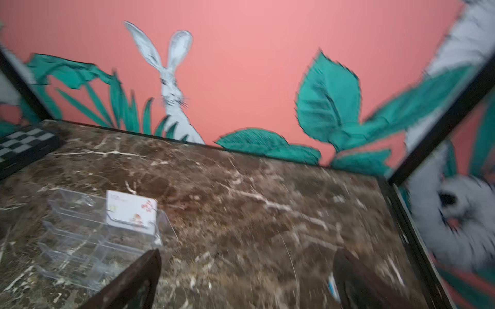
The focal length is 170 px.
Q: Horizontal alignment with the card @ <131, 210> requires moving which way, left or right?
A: Left
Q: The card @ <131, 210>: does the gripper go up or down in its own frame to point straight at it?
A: Down
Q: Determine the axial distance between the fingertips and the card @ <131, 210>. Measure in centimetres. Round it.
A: 15 centimetres
